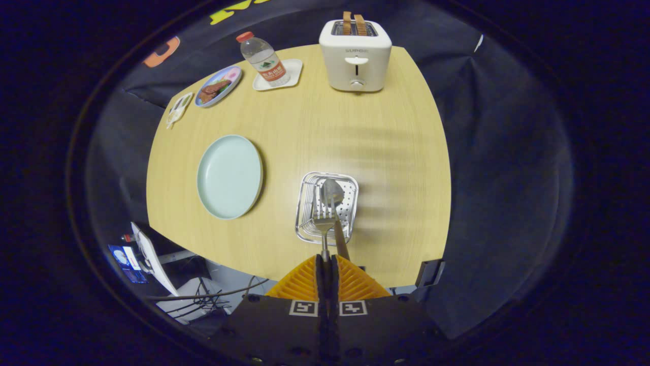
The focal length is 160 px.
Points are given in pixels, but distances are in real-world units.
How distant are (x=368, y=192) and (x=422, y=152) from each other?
15.6 cm

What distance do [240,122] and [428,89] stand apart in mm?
520

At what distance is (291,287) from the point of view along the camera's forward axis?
3.22 inches

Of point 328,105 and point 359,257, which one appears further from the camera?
point 328,105

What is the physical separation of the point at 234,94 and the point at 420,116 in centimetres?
53.1

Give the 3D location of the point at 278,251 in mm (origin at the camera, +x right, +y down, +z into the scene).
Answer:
(-111, 161, 312)

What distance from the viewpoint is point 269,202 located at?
32.4 cm

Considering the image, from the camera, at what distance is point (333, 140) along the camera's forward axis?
322mm

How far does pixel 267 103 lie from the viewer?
34.7 centimetres

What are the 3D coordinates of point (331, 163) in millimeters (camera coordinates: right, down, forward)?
(4, -51, 318)

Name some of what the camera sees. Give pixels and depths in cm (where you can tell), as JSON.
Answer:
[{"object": "wooden table", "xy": [386, 168], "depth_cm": 30.6}, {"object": "small white tray", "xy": [294, 68], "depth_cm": 34.1}, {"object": "patterned plate", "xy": [218, 85], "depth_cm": 33.5}, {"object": "small card", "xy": [179, 108]}, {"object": "metal fork", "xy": [324, 223]}, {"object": "wire cutlery holder", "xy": [303, 203]}]

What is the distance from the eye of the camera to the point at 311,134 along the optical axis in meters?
0.33

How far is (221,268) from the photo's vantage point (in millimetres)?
1080

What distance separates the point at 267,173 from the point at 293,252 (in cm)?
20.0

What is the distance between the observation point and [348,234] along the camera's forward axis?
0.30 metres

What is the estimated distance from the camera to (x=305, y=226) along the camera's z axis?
0.31 metres

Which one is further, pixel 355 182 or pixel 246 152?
pixel 246 152
